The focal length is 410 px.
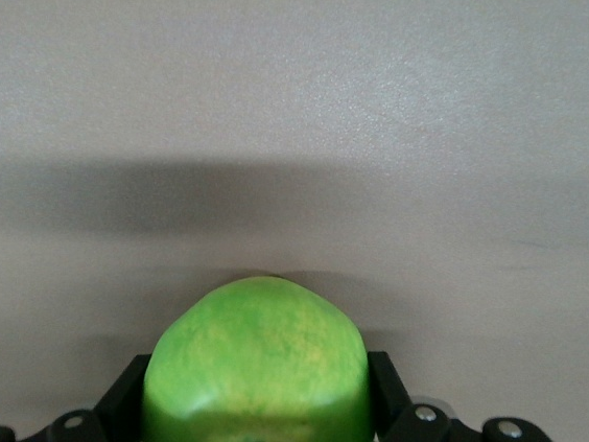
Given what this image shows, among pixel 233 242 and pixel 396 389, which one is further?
pixel 233 242

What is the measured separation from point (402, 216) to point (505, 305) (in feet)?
0.19

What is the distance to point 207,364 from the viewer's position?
0.11 metres

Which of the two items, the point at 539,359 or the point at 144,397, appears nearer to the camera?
the point at 144,397

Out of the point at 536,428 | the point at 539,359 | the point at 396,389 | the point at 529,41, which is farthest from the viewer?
the point at 539,359

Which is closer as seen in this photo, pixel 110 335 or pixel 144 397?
pixel 144 397

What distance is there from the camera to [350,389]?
0.12 m

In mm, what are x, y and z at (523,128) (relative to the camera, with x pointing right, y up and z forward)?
(88, 36, 155)

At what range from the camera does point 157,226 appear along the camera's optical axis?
16.3cm

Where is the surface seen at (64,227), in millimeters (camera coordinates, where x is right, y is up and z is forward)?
(-94, -3, 163)

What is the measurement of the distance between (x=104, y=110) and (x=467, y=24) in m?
0.14

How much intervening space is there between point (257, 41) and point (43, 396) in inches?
6.98

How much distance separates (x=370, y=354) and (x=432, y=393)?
0.05 meters

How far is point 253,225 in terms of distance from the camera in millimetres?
162

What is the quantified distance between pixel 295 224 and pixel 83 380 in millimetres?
117

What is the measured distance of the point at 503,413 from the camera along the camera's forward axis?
17.6 centimetres

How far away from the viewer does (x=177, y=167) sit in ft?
0.52

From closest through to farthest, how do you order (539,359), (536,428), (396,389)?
(536,428) < (396,389) < (539,359)

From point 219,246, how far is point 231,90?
6.1cm

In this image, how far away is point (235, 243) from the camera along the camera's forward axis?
0.537 feet

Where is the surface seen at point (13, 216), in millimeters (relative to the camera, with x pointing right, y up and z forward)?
(-116, 2, 163)

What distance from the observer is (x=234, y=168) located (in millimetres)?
158

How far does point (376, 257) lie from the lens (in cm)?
16.4
